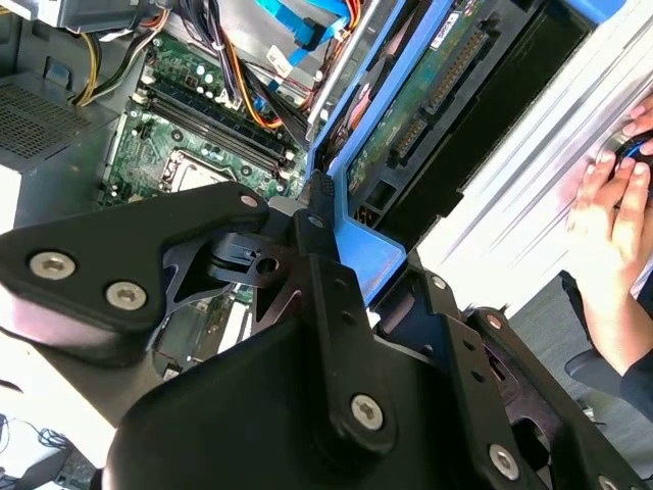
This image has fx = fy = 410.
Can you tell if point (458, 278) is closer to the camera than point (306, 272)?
no
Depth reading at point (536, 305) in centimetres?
Roughly 160.7 cm from the viewpoint.
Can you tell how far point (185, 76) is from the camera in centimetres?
About 36.9 cm.
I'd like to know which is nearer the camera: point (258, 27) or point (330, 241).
Point (330, 241), by the look of it.
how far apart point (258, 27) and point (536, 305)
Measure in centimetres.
Straight line: 161.6 cm.
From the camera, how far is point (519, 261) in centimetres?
The depth is 48.9 cm.
